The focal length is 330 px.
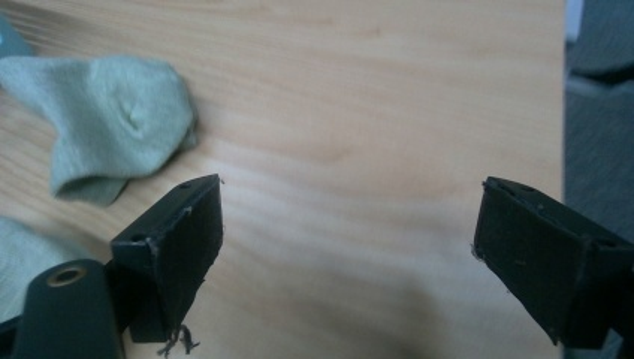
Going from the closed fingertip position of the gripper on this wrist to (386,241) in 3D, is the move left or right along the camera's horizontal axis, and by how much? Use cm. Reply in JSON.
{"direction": "right", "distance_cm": 2.0}

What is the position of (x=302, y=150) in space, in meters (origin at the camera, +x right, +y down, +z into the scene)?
(-0.007, -0.014, 0.159)

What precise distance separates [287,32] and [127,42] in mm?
105

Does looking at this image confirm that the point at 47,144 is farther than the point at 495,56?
No

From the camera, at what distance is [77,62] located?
162mm

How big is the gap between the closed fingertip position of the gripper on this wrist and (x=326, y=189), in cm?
3.5

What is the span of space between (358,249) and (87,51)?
212 mm

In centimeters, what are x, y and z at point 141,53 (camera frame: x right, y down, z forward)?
(-11.1, -8.0, 20.5)

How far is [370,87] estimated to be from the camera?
18.2 centimetres

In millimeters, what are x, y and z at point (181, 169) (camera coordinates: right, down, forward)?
(-64, -4, 154)

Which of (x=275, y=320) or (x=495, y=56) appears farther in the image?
(x=495, y=56)

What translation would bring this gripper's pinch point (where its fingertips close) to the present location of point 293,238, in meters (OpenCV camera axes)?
(-0.018, 0.018, 0.022)

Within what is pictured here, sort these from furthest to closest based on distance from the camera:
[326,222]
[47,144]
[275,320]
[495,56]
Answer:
[495,56], [47,144], [326,222], [275,320]

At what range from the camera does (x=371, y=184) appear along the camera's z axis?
14.8cm

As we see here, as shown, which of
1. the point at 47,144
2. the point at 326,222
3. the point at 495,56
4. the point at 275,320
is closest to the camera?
the point at 275,320

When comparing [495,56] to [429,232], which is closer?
[429,232]

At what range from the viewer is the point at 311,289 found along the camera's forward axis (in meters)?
0.12

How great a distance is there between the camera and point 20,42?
7.86 inches

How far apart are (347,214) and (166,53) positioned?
0.16 meters

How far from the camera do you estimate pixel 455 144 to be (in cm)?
15.9

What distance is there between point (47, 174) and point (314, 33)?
168 millimetres

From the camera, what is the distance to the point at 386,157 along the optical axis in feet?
0.51

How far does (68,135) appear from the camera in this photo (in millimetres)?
129

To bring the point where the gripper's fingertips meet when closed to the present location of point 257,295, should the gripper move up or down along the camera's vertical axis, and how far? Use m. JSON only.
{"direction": "down", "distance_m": 0.037}

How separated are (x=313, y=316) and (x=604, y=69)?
146.6 cm

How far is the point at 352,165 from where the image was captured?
0.505 feet

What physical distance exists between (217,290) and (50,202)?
0.09 meters
